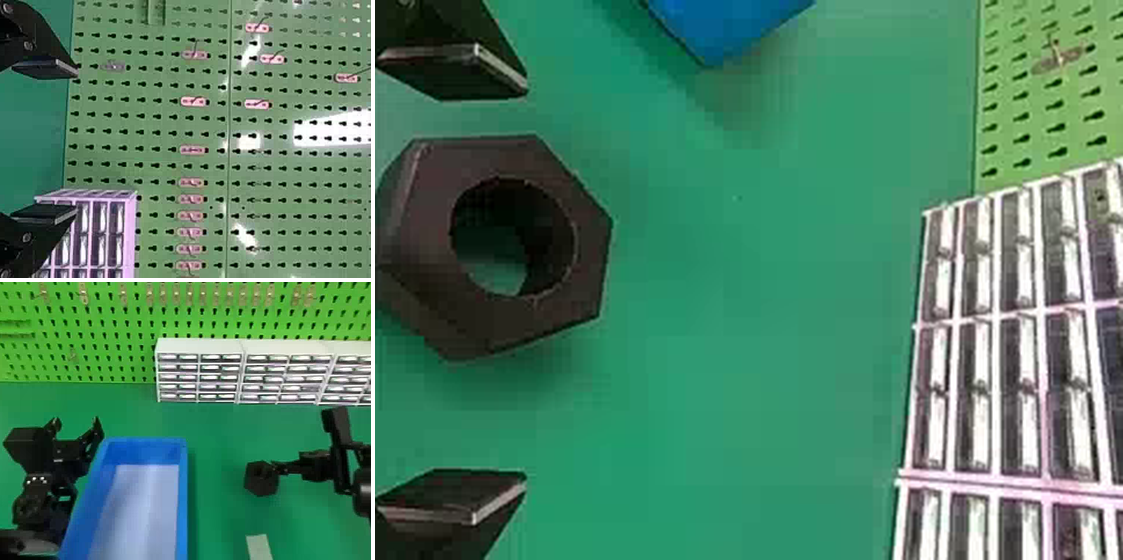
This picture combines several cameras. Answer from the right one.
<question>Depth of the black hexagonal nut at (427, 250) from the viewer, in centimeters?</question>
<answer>about 18.7cm</answer>
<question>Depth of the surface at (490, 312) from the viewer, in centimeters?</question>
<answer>about 20.0cm</answer>
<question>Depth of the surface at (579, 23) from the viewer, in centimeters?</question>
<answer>about 31.0cm</answer>
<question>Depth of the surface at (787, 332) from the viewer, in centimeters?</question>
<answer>about 41.0cm</answer>
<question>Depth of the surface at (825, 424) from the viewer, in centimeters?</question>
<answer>about 42.8cm</answer>
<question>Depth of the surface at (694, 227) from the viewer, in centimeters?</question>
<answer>about 35.3cm</answer>
